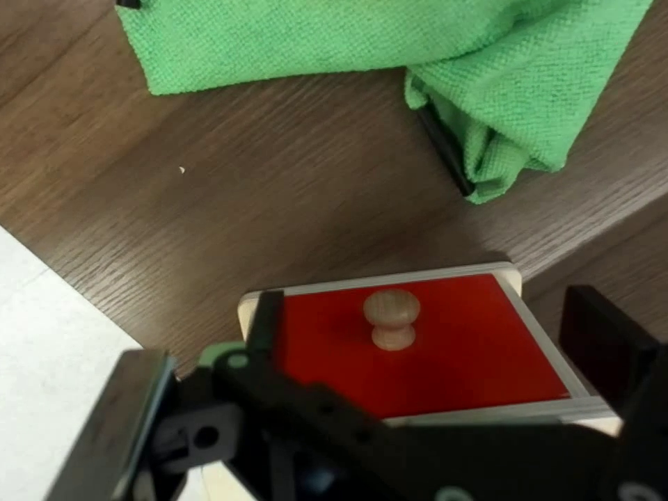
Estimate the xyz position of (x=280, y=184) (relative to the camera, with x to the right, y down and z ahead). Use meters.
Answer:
(-0.025, -0.031, 0.245)

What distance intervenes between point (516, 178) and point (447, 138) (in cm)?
4.4

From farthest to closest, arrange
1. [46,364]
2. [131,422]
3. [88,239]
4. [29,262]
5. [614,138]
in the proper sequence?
[46,364] → [29,262] → [88,239] → [614,138] → [131,422]

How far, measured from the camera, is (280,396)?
0.099 meters

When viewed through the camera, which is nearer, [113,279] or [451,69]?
[451,69]

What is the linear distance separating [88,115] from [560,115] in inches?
7.98

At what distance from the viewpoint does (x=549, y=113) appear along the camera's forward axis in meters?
0.204

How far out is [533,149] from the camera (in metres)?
0.209

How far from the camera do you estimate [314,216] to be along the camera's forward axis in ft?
0.828

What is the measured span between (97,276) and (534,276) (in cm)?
22.9

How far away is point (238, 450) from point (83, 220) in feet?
0.612

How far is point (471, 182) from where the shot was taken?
0.231 meters

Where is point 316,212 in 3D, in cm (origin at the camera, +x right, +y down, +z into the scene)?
(-0.8, -1.9, 25.1)

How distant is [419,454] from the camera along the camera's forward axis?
7.9 cm

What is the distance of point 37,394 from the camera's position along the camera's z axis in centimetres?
123.8

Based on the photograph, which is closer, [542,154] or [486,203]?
[542,154]

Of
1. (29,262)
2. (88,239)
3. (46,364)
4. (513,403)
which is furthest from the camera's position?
(46,364)

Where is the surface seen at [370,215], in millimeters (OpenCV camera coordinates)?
(18, -17, 252)

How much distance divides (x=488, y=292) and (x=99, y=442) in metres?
0.185

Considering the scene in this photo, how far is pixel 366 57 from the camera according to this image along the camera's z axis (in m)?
0.201

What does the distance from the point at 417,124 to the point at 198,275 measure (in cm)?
13.5

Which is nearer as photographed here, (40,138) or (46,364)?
(40,138)

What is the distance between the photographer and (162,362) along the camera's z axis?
0.366ft
